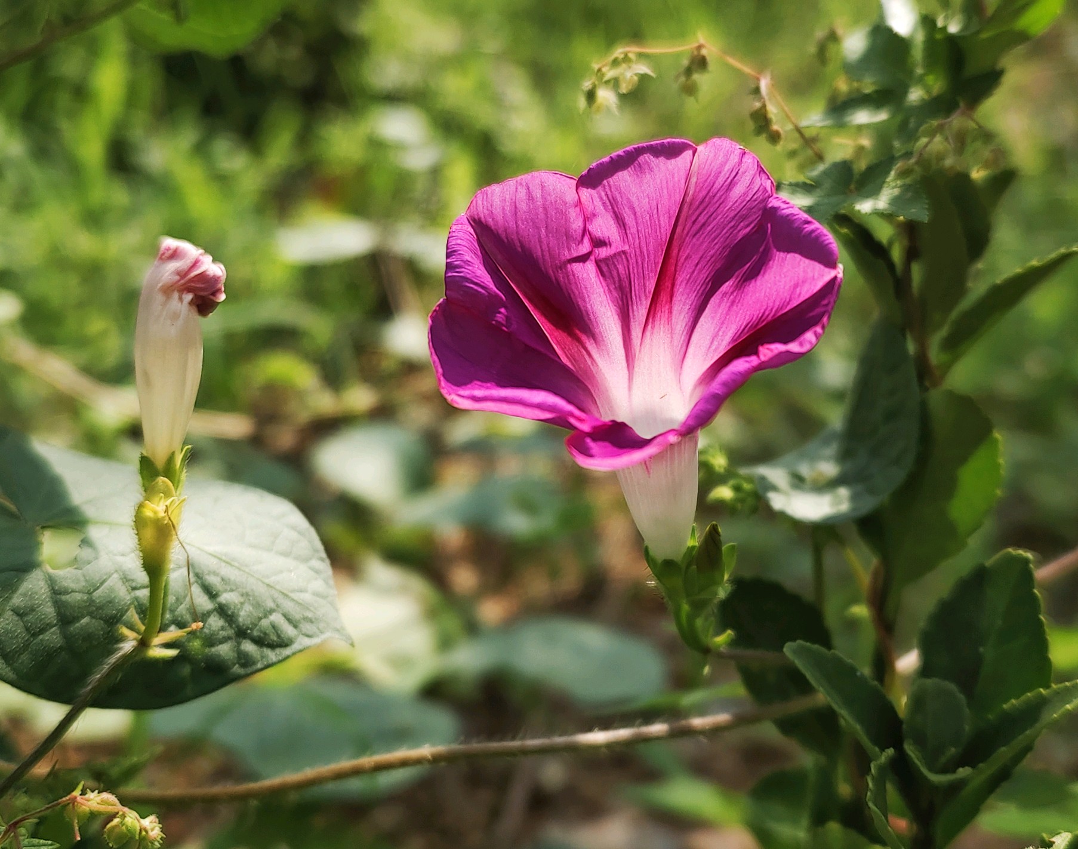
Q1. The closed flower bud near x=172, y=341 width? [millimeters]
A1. 8mm

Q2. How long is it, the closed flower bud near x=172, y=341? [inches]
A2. 1.1in

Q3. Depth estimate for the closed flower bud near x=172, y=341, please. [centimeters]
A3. 17.6cm

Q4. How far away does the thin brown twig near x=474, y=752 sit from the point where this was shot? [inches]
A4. 7.2in

